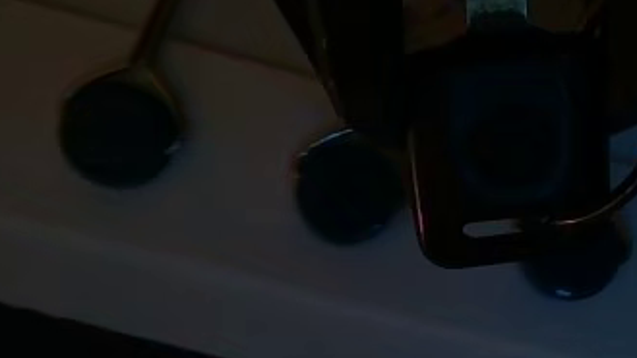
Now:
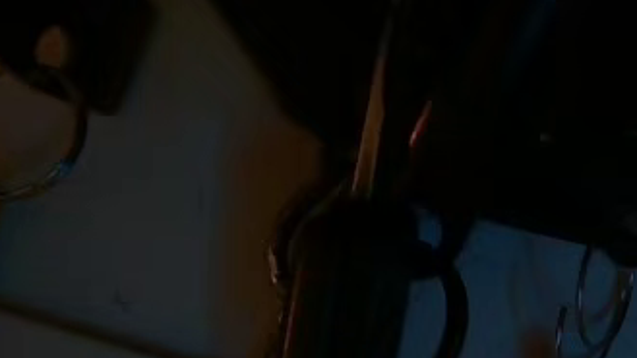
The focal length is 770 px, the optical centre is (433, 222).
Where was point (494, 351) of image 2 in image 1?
out of view
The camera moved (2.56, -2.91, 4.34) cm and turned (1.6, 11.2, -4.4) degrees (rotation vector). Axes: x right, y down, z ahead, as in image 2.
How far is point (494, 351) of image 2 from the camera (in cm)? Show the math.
Match in image 1: out of view, so can't triangulate
Depth ≈ 11.0 cm
